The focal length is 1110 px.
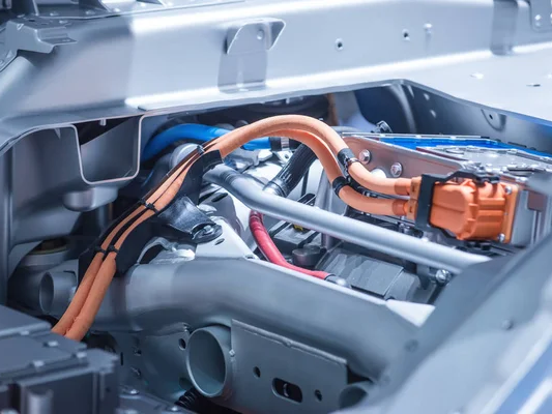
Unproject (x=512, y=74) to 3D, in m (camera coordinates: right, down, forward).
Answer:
(0.68, -0.38, 3.20)

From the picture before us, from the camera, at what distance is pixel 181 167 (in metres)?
2.75

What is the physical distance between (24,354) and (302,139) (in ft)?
3.29

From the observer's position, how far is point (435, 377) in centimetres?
171

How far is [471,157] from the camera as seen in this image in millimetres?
2569

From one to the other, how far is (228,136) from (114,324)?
55 cm

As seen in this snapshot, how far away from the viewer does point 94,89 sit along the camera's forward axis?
8.65 ft

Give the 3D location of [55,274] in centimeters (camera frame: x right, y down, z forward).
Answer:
(-55, 17, 276)

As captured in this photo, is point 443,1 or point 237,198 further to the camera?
point 443,1

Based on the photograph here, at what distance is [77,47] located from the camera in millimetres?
2593

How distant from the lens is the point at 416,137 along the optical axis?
9.16ft

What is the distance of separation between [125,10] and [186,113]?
11.8 inches

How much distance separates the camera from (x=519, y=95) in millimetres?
2948

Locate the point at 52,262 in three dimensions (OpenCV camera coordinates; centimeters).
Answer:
(-58, 14, 286)

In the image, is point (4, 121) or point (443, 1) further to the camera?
point (443, 1)

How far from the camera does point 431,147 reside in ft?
8.80

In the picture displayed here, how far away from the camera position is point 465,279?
1909 millimetres

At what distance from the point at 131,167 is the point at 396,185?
705 mm

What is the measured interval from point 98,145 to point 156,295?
0.40 m

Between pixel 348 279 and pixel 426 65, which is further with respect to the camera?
pixel 426 65

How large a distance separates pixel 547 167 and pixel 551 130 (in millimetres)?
323
